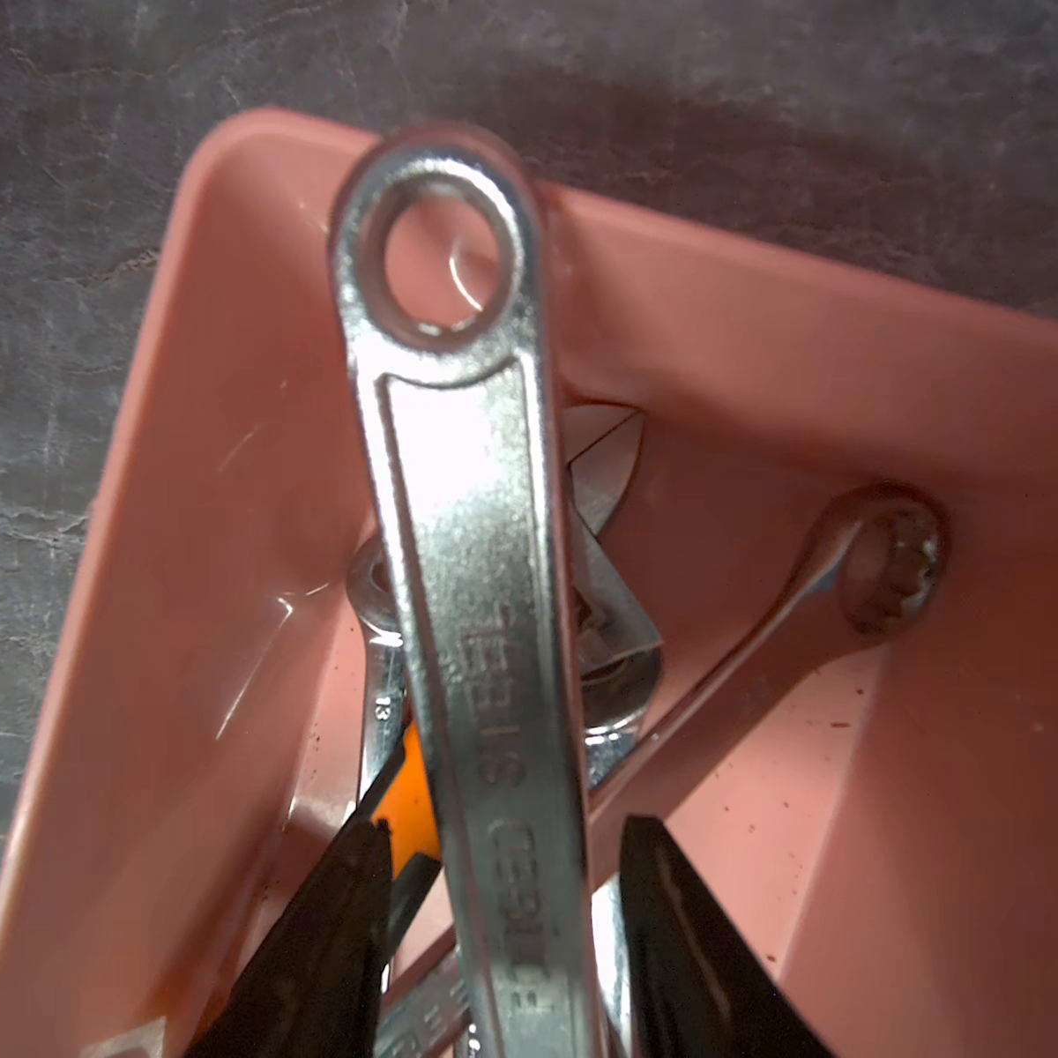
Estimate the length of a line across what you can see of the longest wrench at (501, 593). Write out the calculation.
Actual size: about 2.4 cm
Edge pixels: (395, 604), (569, 587)
Size in the image = sqrt((569 - 395)^2 + (604 - 587)^2) = 175 px
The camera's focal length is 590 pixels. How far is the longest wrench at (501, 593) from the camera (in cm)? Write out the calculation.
Depth = focal length * actual size / size in the image = 590 * 2.4 / 175 = 8.1 cm
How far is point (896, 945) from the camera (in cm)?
11.4
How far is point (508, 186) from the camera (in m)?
0.069
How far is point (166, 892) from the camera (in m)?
0.126
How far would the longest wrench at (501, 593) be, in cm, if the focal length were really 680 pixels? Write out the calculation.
Depth = focal length * actual size / size in the image = 680 * 2.4 / 175 = 9.3 cm
